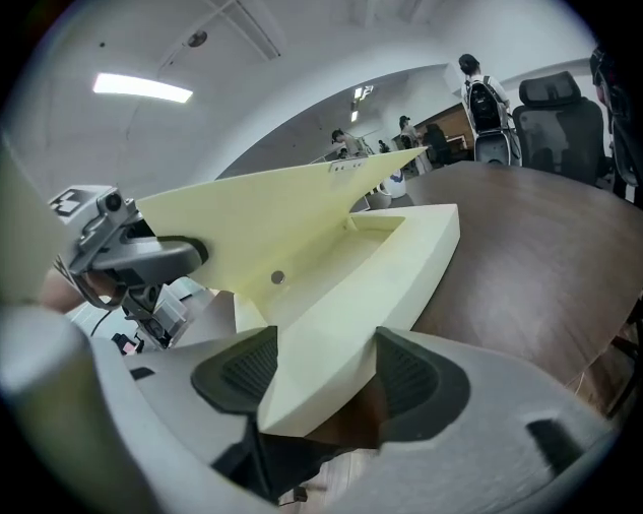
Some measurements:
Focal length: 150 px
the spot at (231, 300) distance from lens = 44.6 centimeters
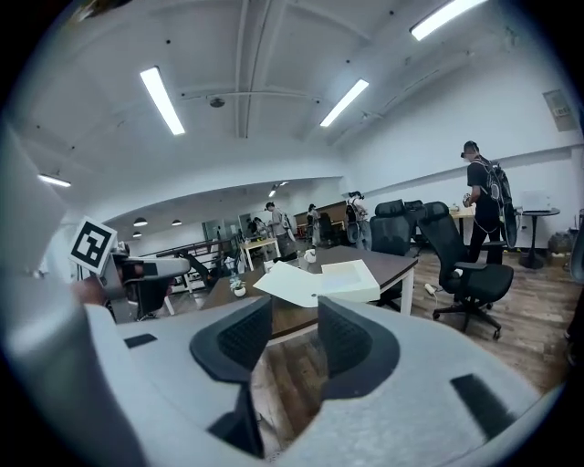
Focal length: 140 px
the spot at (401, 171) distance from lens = 230.2 centimeters
